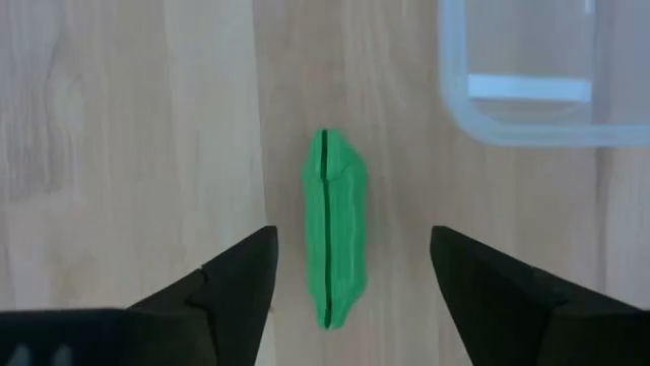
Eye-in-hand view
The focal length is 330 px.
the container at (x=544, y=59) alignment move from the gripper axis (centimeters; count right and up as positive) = [+10.8, +5.9]
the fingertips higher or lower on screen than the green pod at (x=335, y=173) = lower
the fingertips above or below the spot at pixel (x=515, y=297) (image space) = above
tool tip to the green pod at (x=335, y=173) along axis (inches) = 1.8
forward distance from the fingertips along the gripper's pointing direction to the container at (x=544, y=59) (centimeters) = 9.4
